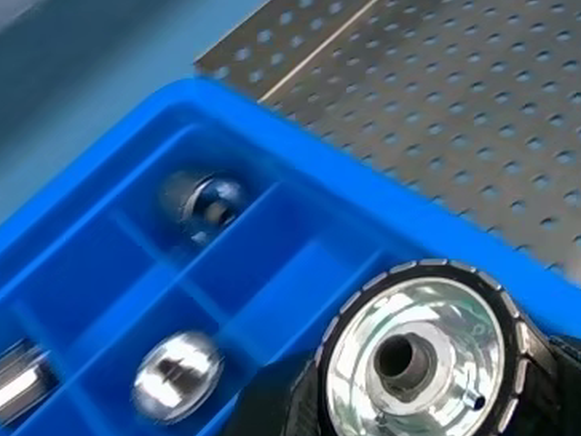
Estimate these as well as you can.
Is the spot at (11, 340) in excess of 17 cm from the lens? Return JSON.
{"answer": true}

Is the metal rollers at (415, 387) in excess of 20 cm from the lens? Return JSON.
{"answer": false}

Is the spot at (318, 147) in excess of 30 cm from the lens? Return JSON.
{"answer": false}

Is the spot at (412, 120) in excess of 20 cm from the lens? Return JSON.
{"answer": true}

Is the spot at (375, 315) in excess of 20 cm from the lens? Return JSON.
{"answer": false}

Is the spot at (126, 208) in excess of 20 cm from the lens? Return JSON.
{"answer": true}

